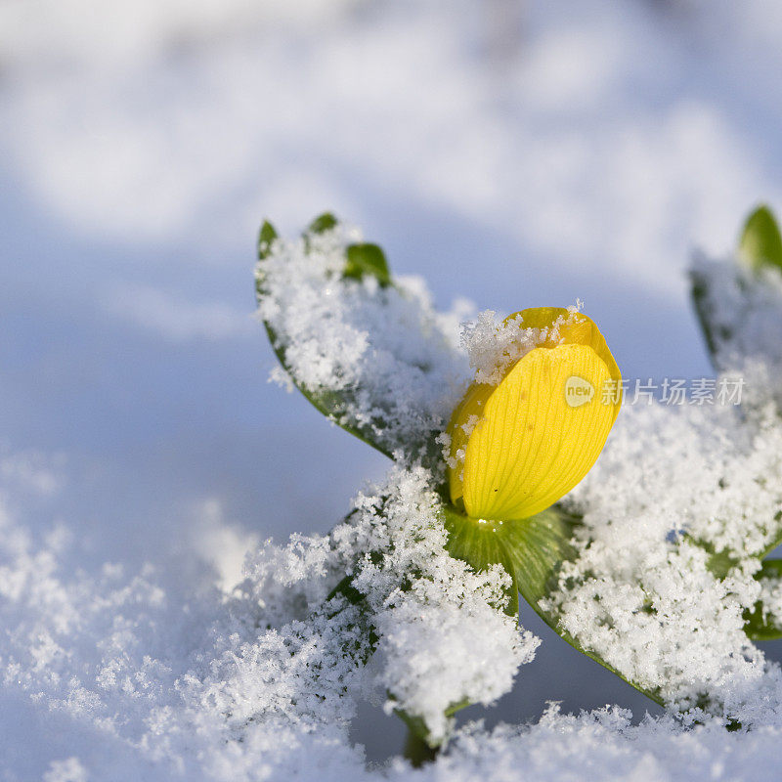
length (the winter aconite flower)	19 millimeters.
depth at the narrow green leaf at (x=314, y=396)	105 millimeters.
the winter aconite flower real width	12 millimeters.
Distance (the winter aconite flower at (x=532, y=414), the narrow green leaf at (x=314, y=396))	23 millimeters.
